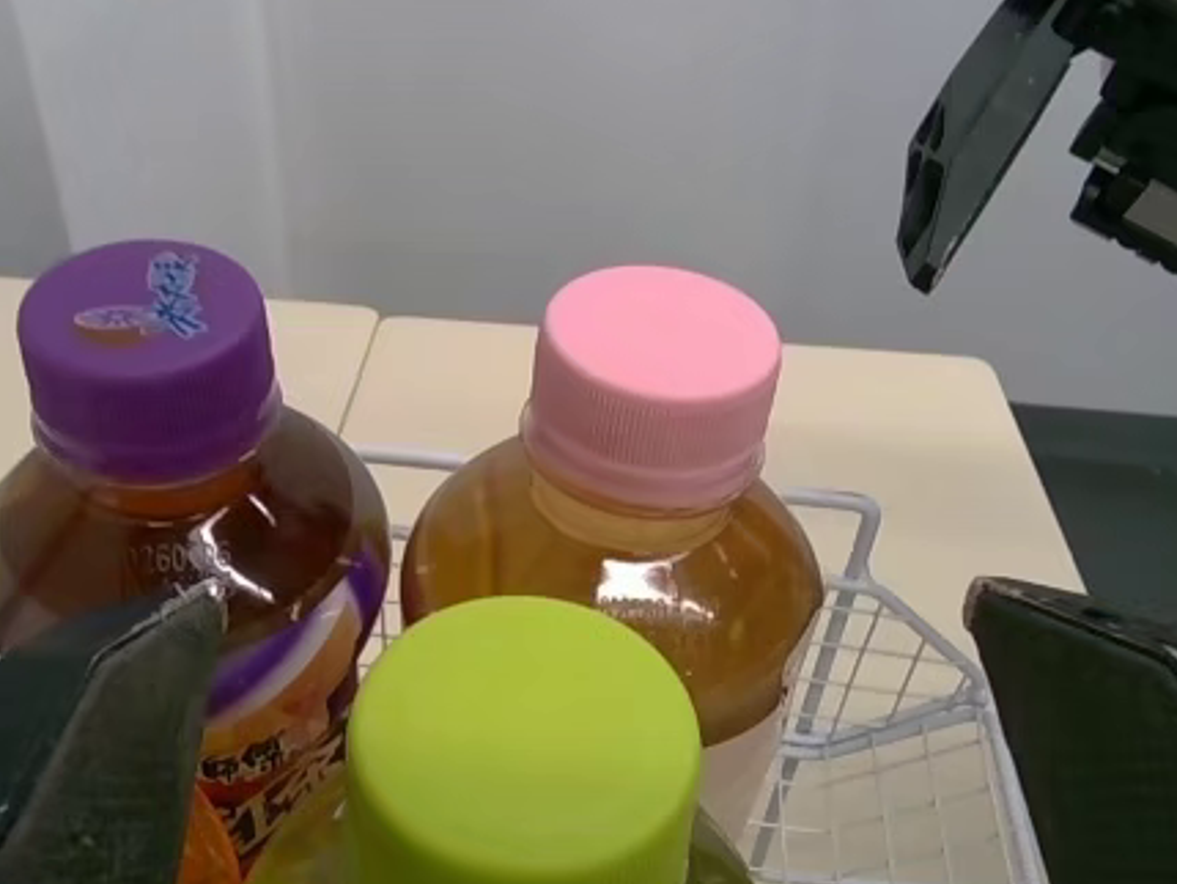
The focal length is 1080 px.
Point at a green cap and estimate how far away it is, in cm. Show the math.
Location: (519, 786)
Edges: (347, 800), (698, 800)
Apparent span = 698 - 347 = 351 px
True span ≈ 2.6 cm
Distance from the camera = focal length × true span / apparent span = 1080 × 2.6 / 351 = 8.0 cm
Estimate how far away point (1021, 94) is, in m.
0.162
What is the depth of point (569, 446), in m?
0.129
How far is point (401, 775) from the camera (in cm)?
7.7
